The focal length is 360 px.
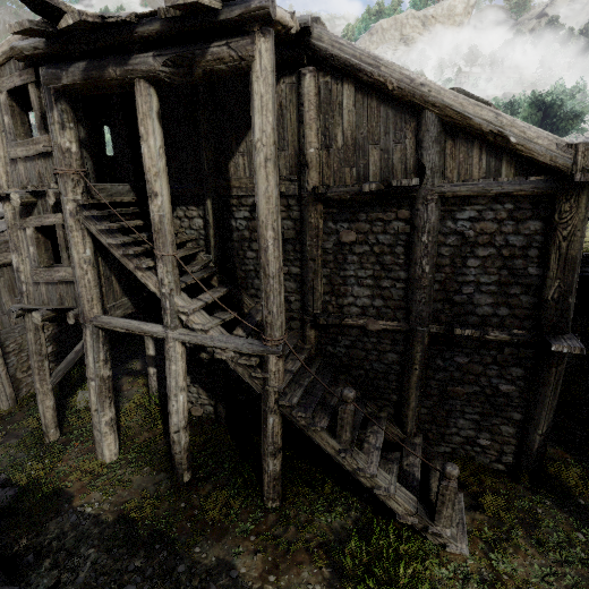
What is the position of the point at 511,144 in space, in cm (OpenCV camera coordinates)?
(382, -265, 683)

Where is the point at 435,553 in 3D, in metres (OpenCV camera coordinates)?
(2.61, 4.83, 6.74)

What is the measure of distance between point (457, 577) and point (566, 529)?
94.9 inches

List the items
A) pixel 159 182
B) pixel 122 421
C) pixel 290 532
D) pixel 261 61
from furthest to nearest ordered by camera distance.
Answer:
pixel 122 421, pixel 290 532, pixel 159 182, pixel 261 61

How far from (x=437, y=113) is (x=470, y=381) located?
546 centimetres

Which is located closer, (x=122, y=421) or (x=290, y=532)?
(x=290, y=532)

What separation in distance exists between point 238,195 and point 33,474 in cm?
893

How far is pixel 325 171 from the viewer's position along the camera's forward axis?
8.02m

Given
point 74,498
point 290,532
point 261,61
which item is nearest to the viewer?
point 261,61

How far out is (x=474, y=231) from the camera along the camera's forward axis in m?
7.43

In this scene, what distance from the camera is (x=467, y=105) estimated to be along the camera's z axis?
272 inches

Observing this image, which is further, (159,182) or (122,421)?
(122,421)

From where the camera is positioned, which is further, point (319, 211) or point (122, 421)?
point (122, 421)

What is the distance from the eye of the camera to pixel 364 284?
8.29 m

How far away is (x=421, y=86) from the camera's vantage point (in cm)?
700

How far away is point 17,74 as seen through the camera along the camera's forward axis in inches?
286

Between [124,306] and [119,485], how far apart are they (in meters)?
4.46

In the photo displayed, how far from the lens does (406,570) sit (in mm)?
5882

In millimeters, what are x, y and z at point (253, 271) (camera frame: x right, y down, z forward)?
(-1062, -570, 9090)

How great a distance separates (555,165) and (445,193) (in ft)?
5.69

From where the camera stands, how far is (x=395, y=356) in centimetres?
848

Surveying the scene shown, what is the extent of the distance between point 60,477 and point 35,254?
573 centimetres

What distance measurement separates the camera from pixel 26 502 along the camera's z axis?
24.8 ft
